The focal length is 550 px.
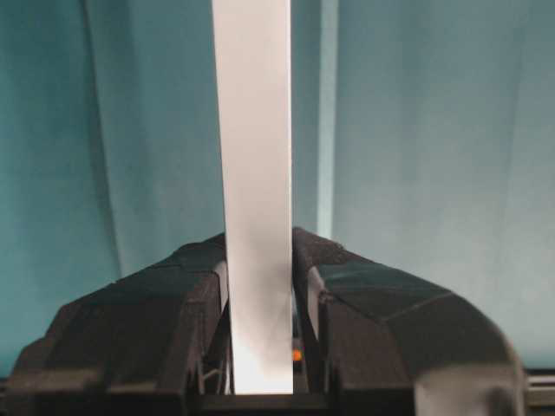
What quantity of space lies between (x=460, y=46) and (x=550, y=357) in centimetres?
30.3

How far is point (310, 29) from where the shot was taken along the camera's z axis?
436 millimetres

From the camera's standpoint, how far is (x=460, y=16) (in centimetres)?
42.9

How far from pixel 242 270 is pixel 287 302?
13mm

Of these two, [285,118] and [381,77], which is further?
[381,77]

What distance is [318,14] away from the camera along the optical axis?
0.43 meters

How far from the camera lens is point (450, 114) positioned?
452mm

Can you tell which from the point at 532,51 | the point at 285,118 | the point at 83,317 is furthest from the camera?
the point at 532,51

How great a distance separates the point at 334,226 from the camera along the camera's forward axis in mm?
488

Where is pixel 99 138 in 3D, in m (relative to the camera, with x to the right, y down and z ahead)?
(-0.145, -0.057, 0.477)

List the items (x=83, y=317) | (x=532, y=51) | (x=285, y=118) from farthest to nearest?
1. (x=532, y=51)
2. (x=285, y=118)
3. (x=83, y=317)

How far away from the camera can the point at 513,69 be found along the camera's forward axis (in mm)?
439

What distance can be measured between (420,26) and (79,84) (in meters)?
0.28

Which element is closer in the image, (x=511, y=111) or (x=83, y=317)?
(x=83, y=317)

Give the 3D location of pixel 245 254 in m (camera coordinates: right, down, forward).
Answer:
(-0.005, 0.011, 0.124)

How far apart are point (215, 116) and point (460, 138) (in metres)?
0.20

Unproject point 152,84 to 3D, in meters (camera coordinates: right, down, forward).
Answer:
(-0.096, -0.100, 0.458)

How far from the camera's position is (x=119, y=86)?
0.46m

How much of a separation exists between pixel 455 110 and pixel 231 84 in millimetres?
377

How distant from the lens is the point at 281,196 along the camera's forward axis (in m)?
0.12

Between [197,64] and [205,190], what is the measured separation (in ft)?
0.35

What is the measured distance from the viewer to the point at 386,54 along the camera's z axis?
44.0 centimetres
